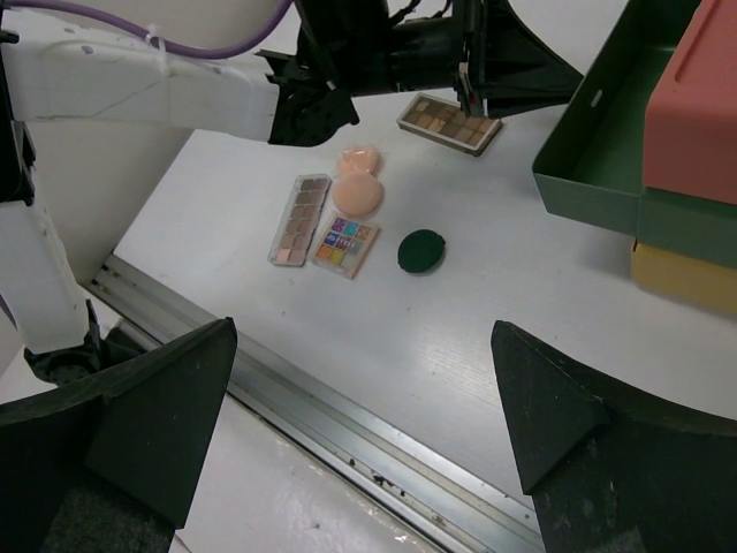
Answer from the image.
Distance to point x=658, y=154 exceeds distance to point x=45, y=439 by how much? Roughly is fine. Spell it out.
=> sixteen centimetres
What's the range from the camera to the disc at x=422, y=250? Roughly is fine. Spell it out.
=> forty-nine centimetres
